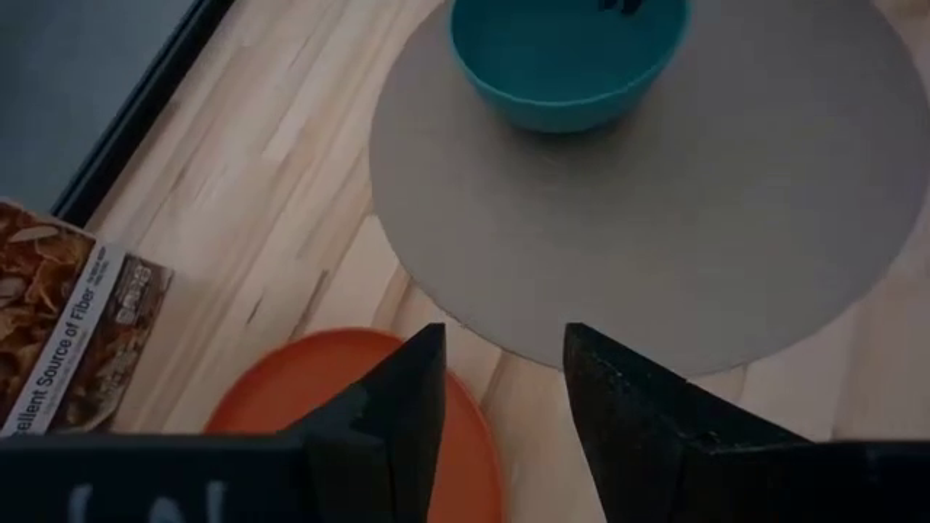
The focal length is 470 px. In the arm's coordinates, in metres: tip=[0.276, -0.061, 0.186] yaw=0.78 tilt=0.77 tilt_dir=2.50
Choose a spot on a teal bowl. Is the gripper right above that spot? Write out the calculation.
Teal bowl: pixel (563, 60)
Spot straight below the gripper: (533, 422)
Offset right in the picture ≈ 0.039 m
Offset up in the picture ≈ 0.263 m
Picture right, in the arm's axes = (cos(yaw), sin(yaw)) = (cos(0.78), sin(0.78)) = (0.711, 0.703)
Picture up, in the arm's axes = (-sin(yaw), cos(yaw)) = (-0.703, 0.711)
Move = offset right * picture right + offset up * picture up = 0.039 * (0.711, 0.703) + 0.263 * (-0.703, 0.711) = (-0.157, 0.214) m
Goal = tip + move = (0.276, -0.061) + (-0.157, 0.214) = (0.119, 0.153) m
Length of the move = sqrt((-0.157)^2 + 0.214^2) = 0.265 m
Lined up (within 0.02 m)? 0.265 >= 0.02, so no
